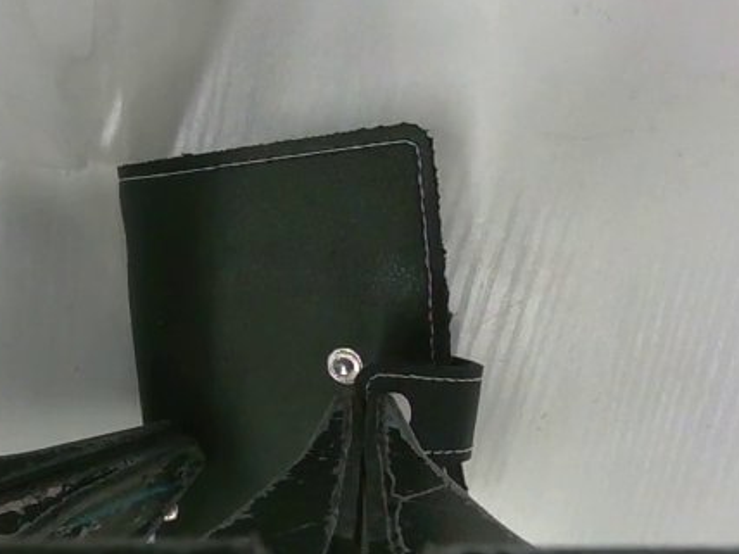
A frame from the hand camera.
Determine the distance from the surface at x=515, y=496 to the surface at x=328, y=81. I need it in centimetres. A rough figure will do. -> 12 centimeters
what depth is the surface at x=567, y=68 at
I need it in centimetres. A rough figure will do. -> 18 centimeters
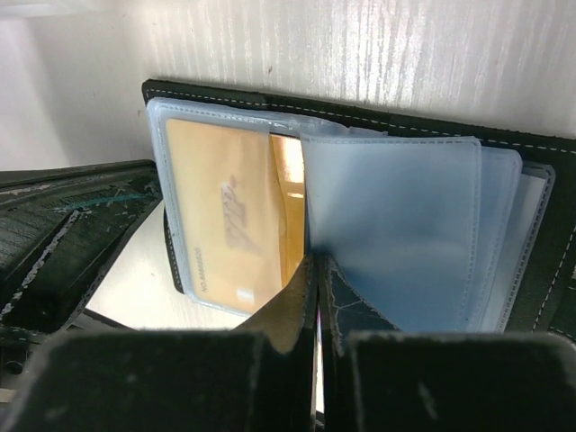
Determine the distance from the surface at x=548, y=166 to the surface at x=140, y=263. I need it in centimetres. A rough figure will do. -> 20 centimeters
what depth is the surface at x=292, y=256 at
I need it in centimetres. A rough figure will do. -> 15 centimeters
